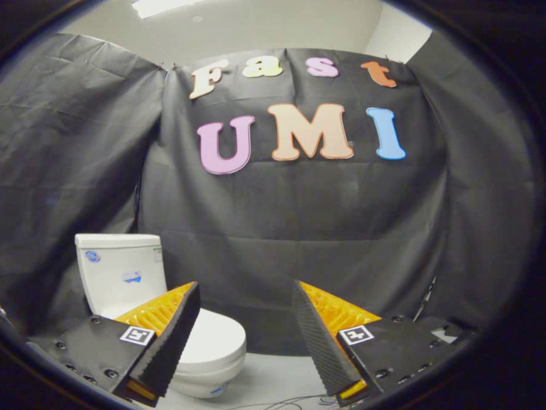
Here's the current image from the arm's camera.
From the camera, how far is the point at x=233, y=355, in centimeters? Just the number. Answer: 33.5
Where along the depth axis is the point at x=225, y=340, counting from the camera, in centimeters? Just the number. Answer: 39.6
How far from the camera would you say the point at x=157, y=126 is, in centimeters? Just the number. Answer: 92.0
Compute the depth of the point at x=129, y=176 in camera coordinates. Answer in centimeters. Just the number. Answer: 80.0
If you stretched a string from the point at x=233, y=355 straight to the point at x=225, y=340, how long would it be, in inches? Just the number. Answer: 2.7
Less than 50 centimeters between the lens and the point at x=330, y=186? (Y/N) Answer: N
